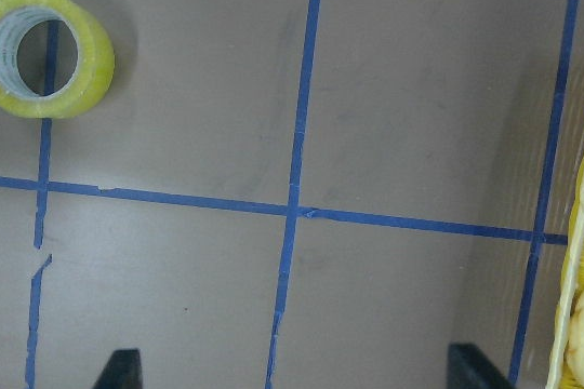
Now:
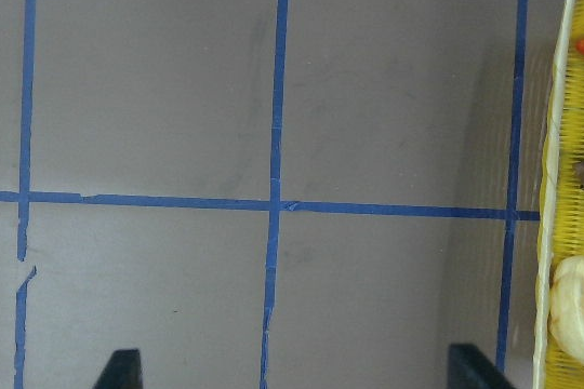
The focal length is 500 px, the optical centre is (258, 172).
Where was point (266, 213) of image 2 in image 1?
[283, 218]
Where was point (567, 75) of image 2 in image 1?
out of view
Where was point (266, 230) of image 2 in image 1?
[281, 235]
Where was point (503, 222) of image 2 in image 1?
[528, 244]
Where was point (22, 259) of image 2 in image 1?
[38, 247]
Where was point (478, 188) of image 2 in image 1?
[505, 207]
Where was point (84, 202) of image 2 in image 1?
[102, 195]
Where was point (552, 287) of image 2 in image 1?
[573, 316]
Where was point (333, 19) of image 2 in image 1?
[366, 22]
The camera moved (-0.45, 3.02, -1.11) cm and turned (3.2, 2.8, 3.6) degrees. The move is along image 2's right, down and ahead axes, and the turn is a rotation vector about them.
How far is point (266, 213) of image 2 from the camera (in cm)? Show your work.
Match in image 1: (283, 218)
Lens distortion: small
Without the rotation = (283, 218) rotated by (-3.2, -2.8, -3.6) degrees = (262, 245)
Parallax in y = 245 - 213 = 32 px
Pixels from centre = 245 - 172 = 73 px
Depth = (focal length * move down - pixels from centre * move ahead) / parallax = (500 * 3.02 - 73 * (-1.11)) / 32 = (1510 - (-81.03)) / 32 = 1591.03 / 32 = 49.7 cm
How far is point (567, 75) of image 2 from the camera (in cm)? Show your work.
Match in image 1: out of view, so can't triangulate
Estimated depth: about 48.8 cm
